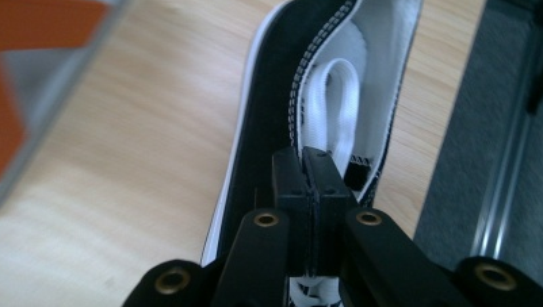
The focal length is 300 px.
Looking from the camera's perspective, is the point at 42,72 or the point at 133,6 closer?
the point at 42,72

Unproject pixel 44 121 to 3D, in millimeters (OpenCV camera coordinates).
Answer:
(-156, -22, 202)

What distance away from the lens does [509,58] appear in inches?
38.37

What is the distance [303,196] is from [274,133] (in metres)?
0.057

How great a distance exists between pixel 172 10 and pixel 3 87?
12.6 cm

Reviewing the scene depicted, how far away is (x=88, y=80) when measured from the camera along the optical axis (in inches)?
8.58

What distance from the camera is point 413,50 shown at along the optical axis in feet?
0.800

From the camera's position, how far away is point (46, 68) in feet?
0.681

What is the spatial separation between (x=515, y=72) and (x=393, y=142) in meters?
1.063

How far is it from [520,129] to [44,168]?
119.4 cm

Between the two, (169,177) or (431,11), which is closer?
(169,177)

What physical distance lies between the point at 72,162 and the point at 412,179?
0.812 feet

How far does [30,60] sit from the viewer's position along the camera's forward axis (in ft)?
0.680

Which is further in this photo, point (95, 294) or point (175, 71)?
point (175, 71)

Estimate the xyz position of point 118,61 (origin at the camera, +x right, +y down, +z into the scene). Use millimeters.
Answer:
(-116, -70, 222)

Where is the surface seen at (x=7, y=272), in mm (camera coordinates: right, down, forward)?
(-169, 76, 190)

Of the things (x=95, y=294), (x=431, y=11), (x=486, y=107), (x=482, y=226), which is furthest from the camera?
(x=486, y=107)

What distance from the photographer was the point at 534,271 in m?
0.835

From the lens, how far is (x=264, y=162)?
0.440 feet

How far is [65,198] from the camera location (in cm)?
20.1

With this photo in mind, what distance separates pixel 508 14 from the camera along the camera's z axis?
3.343 feet

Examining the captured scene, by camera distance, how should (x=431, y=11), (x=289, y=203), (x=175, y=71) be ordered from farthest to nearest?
(x=431, y=11) → (x=175, y=71) → (x=289, y=203)

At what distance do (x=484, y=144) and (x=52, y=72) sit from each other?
1.071 metres
